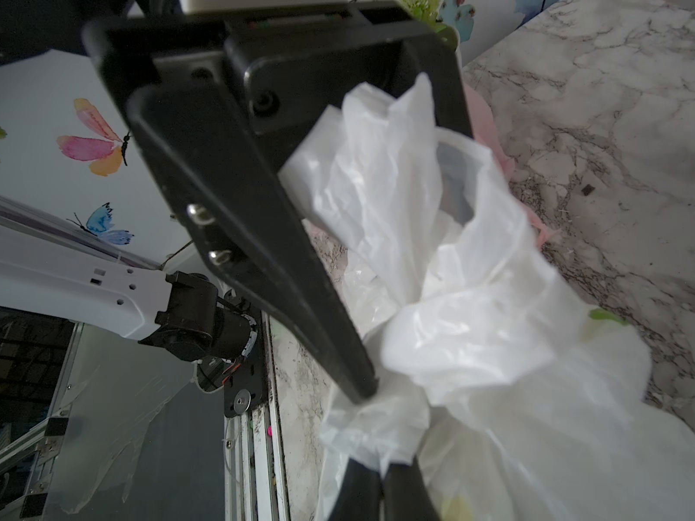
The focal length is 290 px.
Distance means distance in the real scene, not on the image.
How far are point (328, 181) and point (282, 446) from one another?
1.303 feet

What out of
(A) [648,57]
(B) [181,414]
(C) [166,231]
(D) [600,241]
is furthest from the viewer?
(C) [166,231]

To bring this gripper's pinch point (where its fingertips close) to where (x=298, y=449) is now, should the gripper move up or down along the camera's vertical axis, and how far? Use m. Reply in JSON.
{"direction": "down", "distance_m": 0.167}

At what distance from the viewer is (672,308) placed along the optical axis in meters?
0.236

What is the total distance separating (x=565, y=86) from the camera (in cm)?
38.1

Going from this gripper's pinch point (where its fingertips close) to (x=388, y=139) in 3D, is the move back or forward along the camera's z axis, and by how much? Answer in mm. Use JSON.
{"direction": "back", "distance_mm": 31}

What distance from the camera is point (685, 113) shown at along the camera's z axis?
0.957 feet

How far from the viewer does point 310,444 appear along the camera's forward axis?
0.361 metres

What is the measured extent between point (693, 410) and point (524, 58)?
0.472 metres

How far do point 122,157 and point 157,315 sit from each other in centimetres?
34.3

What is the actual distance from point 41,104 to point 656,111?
0.819 m

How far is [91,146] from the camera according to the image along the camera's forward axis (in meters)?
0.514

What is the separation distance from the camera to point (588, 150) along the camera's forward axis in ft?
1.082

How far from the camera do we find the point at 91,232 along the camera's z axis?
2.004 ft

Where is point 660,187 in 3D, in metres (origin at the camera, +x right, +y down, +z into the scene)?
(0.330, -0.071, 0.276)

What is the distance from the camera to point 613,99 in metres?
0.339

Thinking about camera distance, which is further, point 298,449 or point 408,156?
point 298,449

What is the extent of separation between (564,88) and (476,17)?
230mm

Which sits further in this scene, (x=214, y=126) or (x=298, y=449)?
(x=298, y=449)

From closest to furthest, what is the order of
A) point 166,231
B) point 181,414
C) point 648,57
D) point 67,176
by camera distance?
point 648,57
point 181,414
point 67,176
point 166,231

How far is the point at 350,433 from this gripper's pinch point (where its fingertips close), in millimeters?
23

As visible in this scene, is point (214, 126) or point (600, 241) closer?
point (214, 126)

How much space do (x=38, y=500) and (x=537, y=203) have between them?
935mm

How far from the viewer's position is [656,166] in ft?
0.939

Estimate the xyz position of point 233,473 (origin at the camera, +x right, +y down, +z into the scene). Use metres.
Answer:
(-0.148, 0.261, 0.399)

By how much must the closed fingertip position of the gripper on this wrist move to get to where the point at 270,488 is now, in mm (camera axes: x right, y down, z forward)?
(-101, 208, 270)

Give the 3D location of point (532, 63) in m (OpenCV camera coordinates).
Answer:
(0.288, -0.286, 0.427)
